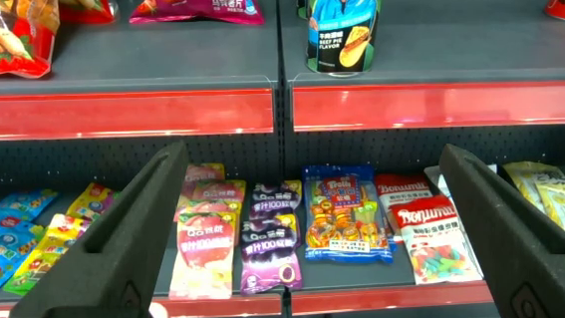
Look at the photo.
(1) Point (55,296) vs point (38,27), which is nearer the lens? Reply in plain English.
Solution: Point (55,296) is closer.
(2) Which object, point (7,122) or point (262,38), has more distance to the camera? Reply in plain English.
Solution: Point (262,38) is further.
(3) Estimate, in the real 3D scene, the distance from point (38,27) to point (335,289). Answer in cm. Reply in plain English.
Solution: Around 55.8 cm.
(4) Estimate the distance that separates point (55,296) and point (262,38). Answer in cm. Reply in plain English.
Solution: I get 35.2 cm.
(5) Is distance camera to point (317,10) smaller than 36 cm?
Solution: Yep
(6) Depth-wise, which is further back, point (52,149) or point (335,289)? Reply in plain English.
Solution: Point (52,149) is more distant.
